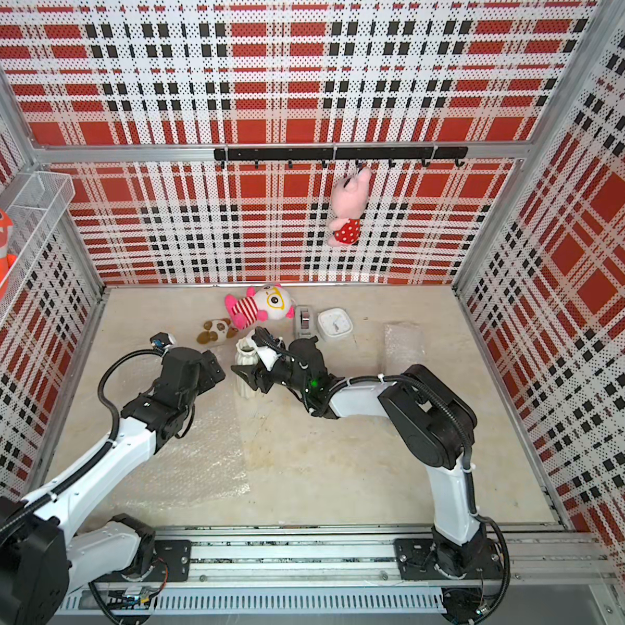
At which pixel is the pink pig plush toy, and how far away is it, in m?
(350, 196), 0.926 m
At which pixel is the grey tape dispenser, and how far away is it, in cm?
(306, 315), 109.0 cm
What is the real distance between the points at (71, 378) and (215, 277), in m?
0.53
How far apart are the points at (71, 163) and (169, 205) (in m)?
0.25
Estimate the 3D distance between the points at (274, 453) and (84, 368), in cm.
58.0
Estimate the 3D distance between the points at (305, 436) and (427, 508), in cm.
29.6
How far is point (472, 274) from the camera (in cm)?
119.2
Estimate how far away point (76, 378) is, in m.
1.05
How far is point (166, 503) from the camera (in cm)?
81.6
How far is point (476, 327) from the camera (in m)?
1.19
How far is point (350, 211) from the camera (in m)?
0.95
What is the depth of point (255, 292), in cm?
112.5
